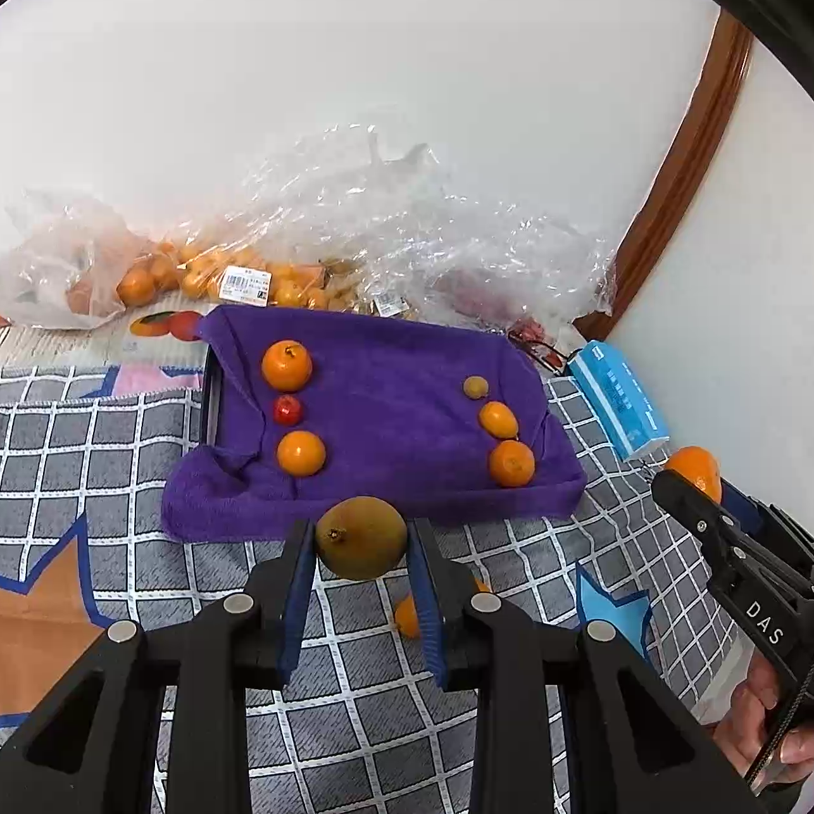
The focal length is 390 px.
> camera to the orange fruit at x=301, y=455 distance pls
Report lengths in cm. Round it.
27 cm
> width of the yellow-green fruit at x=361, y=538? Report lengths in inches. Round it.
1 in
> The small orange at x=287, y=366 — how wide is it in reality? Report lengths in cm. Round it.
4 cm
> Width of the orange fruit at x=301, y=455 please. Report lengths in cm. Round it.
3 cm
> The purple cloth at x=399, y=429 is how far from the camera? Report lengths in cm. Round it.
34 cm
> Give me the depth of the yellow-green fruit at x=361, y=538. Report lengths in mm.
109 mm
